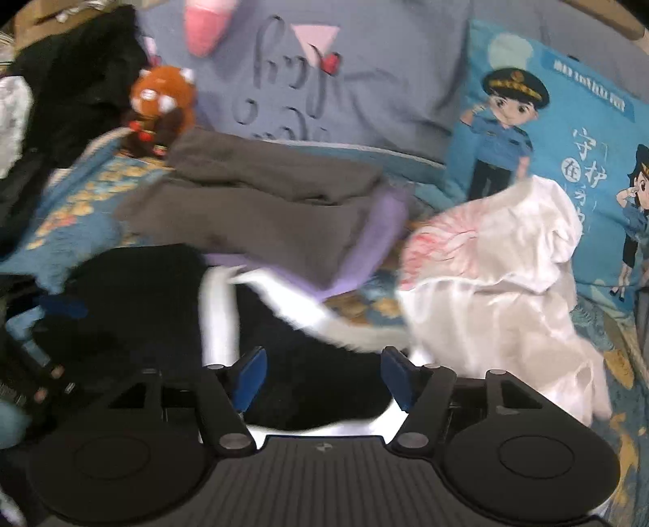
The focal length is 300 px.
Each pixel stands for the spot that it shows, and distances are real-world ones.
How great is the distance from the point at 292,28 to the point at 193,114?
11.66 inches

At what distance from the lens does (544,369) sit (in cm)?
18.1

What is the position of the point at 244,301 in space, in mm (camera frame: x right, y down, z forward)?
(-66, 16, 242)

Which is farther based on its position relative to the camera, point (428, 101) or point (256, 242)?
point (428, 101)

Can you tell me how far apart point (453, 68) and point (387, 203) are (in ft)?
1.00

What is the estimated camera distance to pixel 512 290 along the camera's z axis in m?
0.24

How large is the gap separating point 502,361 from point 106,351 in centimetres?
33.7

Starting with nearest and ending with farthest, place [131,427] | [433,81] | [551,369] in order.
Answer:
[131,427] → [551,369] → [433,81]

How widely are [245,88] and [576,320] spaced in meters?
0.74

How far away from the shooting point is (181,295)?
23.6 centimetres

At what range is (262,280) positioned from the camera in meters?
0.25

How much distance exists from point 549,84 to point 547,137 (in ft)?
0.30

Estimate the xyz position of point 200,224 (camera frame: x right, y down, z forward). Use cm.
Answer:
(-12.2, -5.7, 27.5)

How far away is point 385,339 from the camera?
25.5cm

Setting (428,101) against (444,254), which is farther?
(428,101)

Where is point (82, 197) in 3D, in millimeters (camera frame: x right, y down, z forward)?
(-508, -178, 460)

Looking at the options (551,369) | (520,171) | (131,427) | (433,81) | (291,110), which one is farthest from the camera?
(291,110)

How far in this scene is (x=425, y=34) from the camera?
14.27 inches

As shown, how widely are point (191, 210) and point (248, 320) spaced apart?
14.2 centimetres

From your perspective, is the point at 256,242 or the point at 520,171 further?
the point at 520,171

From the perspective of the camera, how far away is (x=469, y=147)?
356 mm

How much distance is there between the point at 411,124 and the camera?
45.8 cm

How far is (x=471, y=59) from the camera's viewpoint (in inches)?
13.10
